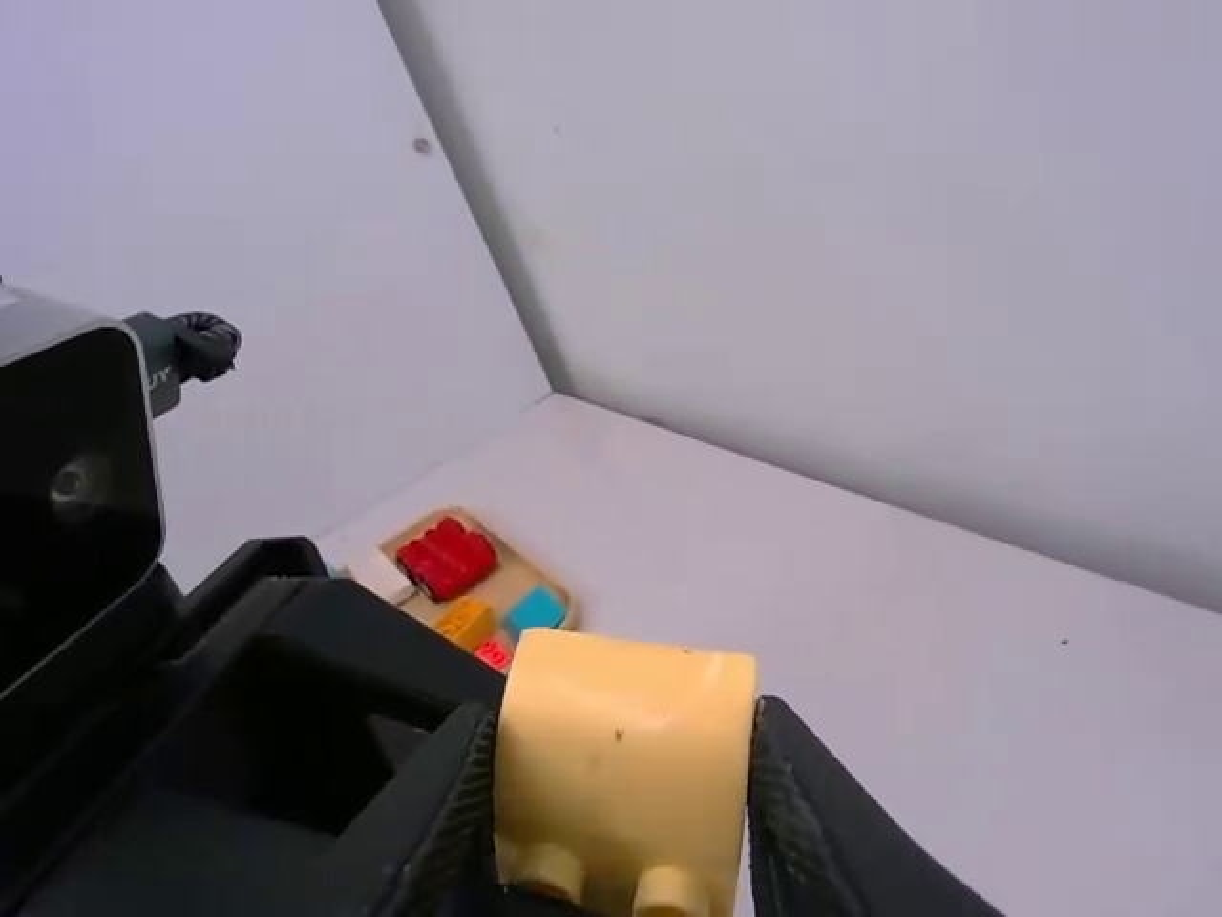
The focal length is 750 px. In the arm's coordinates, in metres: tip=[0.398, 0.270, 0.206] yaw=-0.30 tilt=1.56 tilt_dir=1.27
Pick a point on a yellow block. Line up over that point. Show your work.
Yellow block: pixel (468, 621)
Going straight down, the gripper lands at: (618, 742)
Error right in the picture ≈ -0.184 m
Error up in the picture ≈ 0.349 m
Picture right, in the arm's axes = (cos(yaw), sin(yaw)) = (cos(-0.30), sin(-0.30)) = (0.955, -0.296)
Picture up, in the arm's axes = (-sin(yaw), cos(yaw)) = (0.296, 0.955)
Move = error right × picture right + error up × picture up = -0.184 × (0.955, -0.296) + 0.349 × (0.296, 0.955) = (-0.072, 0.388) m
Goal = tip + move = (0.398, 0.270) + (-0.072, 0.388) = (0.326, 0.658) m
Length of the move = √((-0.072)² + 0.388²) = 0.395 m
Already lined up (within 0.02 m)? 0.395 ≥ 0.02, so no
